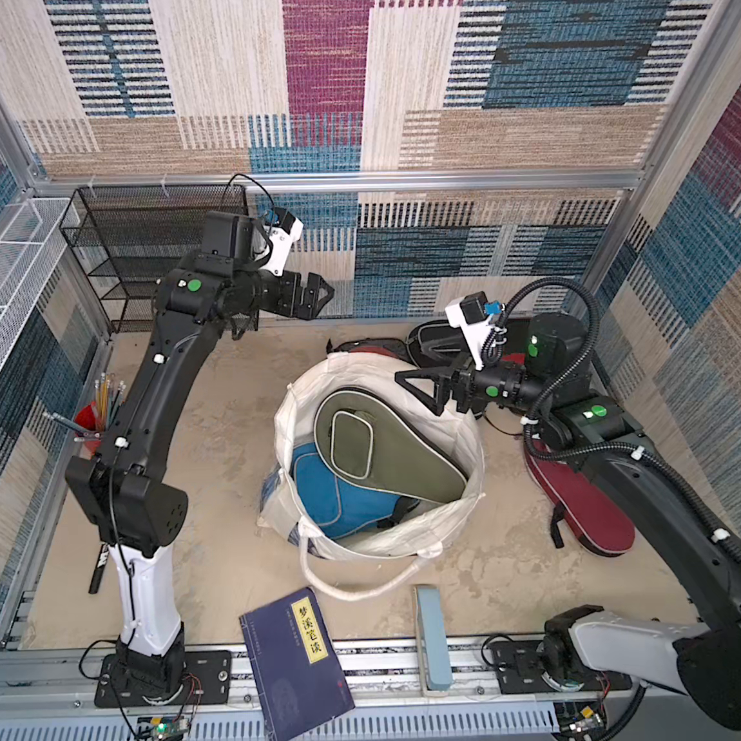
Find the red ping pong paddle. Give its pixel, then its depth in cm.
(363, 349), 115.2 cm
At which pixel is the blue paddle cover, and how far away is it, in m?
(341, 508), 0.879 m
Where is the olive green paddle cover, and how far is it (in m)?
(365, 443), 0.832 m
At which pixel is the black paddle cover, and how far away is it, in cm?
(435, 343), 72.2 cm
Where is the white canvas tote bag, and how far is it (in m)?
(414, 399), 0.655 m
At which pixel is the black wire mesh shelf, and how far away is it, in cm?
(133, 235), 107.5 cm
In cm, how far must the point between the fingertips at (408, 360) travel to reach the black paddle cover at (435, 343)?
5.2
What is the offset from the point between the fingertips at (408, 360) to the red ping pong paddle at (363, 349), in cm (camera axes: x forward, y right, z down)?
44.8, -2.6, -3.4
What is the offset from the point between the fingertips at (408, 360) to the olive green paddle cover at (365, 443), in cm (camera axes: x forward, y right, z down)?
12.8, -5.0, 13.9
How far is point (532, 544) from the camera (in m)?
0.88
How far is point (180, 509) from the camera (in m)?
0.55
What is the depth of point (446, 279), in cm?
119.2
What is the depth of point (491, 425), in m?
0.67
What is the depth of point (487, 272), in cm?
117.7
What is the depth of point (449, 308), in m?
0.62
